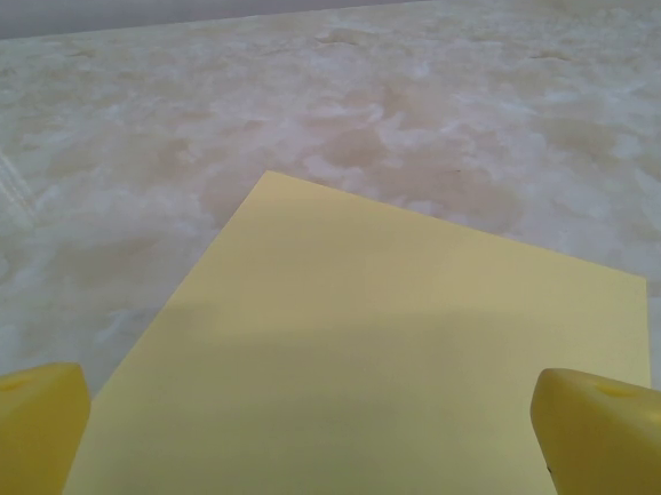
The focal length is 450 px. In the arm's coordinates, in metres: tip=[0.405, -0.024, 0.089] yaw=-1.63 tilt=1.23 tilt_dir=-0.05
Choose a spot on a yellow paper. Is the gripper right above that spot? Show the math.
Yellow paper: pixel (352, 345)
Spot straight below the gripper: (309, 488)
Error right in the image ~ 0.017 m
Error up in the image ~ 0.051 m
Image right, in the arm's axes = (cos(yaw), sin(yaw)) = (cos(-1.63), sin(-1.63)) = (-0.059, -0.998)
Image up, in the arm's axes = (-sin(yaw), cos(yaw)) = (0.998, -0.059)
Move = error right * image right + error up * image up = 0.017 * (-0.059, -0.998) + 0.051 * (0.998, -0.059) = (0.050, -0.020) m
Target = tip + move = (0.405, -0.024) + (0.050, -0.020) = (0.455, -0.044) m
Length of the move = sqrt(0.050**2 + (-0.020)**2) = 0.054 m
Lined up (within 0.02 m)? 0.054 >= 0.02, so no
